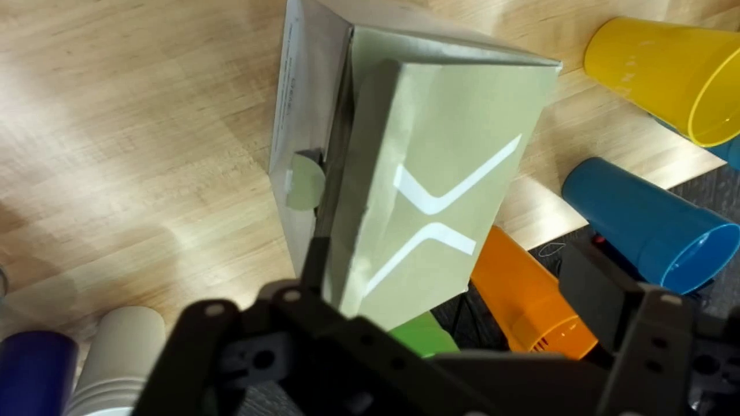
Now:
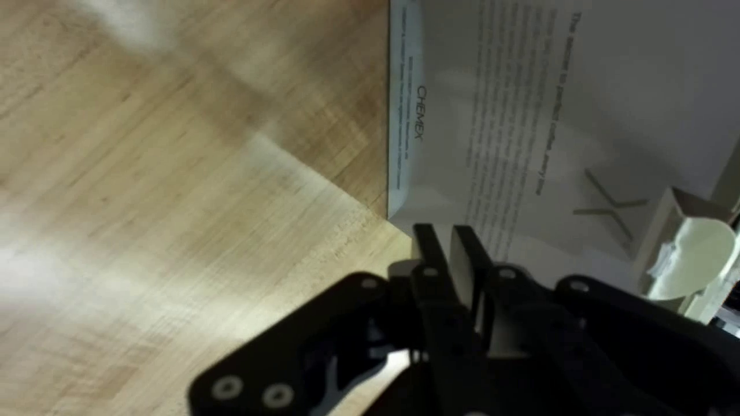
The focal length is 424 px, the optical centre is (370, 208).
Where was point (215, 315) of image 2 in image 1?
[118, 167]
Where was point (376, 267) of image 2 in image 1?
[257, 202]
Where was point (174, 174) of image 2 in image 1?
[116, 57]
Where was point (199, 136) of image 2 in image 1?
[138, 41]
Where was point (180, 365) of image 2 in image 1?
[83, 190]
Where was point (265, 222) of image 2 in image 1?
[170, 119]
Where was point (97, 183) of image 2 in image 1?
[68, 41]
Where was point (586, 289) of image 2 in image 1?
on the gripper
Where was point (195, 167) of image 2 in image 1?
[130, 59]
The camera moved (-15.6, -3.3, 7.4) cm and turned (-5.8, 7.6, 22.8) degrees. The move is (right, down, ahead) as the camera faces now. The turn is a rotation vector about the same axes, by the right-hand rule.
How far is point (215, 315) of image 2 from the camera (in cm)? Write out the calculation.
In image 1: (118, 167)
Lens distortion: small
Without the rotation = (118, 167) rotated by (5.8, -7.6, -22.8) degrees = (31, 242)
Parallax in x = 31 − 215 = -184 px
Pixels from centre = 31 − 370 = -339 px
Depth = (focal length × move right − pixels from centre × move ahead) / parallax = (424 × (-15.6) − (-339) × 7.4) / (-184) = (-6614.4 − (-2508.6)) / (-184) = -4105.8 / (-184) = 22.3 cm
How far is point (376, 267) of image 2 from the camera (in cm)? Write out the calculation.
In image 1: (257, 202)
Lens distortion: small
Without the rotation = (257, 202) rotated by (5.8, -7.6, -22.8) degrees = (194, 217)
Parallax in x = 194 − 376 = -182 px
Pixels from centre = 194 − 370 = -176 px
Depth = (focal length × move right − pixels from centre × move ahead) / parallax = (424 × (-15.6) − (-176) × 7.4) / (-182) = (-6614.4 − (-1302.4)) / (-182) = -5312 / (-182) = 29.2 cm
